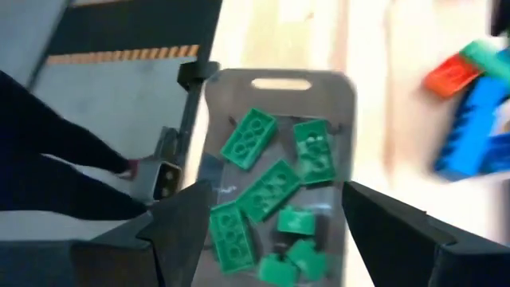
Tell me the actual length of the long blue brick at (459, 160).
10 centimeters
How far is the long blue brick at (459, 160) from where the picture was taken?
22 centimeters
